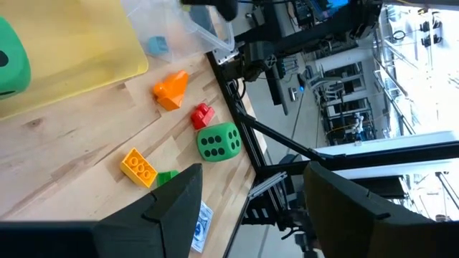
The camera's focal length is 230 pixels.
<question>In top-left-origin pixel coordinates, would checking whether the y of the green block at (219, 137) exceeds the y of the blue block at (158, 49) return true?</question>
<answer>Yes.</answer>
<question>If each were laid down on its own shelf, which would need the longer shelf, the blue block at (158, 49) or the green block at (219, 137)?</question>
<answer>The green block.</answer>
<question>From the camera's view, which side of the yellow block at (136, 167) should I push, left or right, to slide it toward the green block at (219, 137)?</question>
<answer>Left.</answer>
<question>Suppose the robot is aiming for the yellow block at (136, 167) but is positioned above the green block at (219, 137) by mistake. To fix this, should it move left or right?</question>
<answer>Left.</answer>
